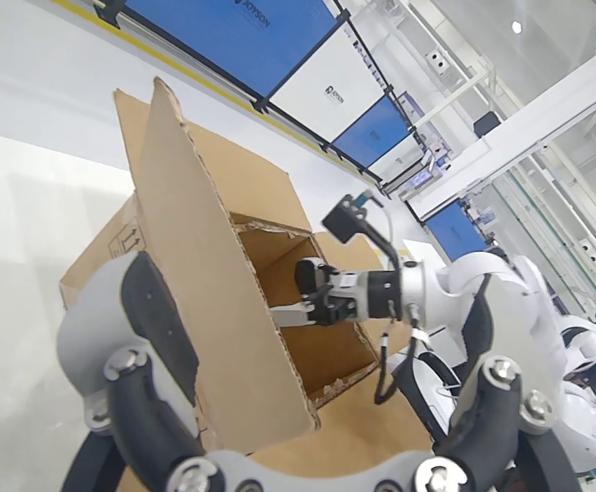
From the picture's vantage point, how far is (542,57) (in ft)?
19.007

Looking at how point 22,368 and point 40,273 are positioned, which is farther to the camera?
point 40,273

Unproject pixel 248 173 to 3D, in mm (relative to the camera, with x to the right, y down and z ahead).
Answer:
(-67, -100, 470)

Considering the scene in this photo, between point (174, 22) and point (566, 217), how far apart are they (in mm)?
7233

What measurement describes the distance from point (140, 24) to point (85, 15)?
1.156 feet

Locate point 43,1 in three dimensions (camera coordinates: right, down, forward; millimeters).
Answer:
(-1287, -1227, 1696)

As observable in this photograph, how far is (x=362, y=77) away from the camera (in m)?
3.518

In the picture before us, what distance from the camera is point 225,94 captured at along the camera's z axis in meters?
2.910

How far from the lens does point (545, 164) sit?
6330 millimetres

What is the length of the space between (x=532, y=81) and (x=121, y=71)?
7.032 m

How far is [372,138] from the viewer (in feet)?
15.302

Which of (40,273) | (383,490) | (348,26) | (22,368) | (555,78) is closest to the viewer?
(383,490)

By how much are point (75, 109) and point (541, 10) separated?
7.706m

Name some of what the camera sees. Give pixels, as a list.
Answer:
- box (201, 284)

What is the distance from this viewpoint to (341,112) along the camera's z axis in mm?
3883

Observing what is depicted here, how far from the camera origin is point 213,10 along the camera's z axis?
2324mm

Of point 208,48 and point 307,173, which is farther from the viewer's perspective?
point 307,173

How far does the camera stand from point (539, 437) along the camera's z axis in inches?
2.76
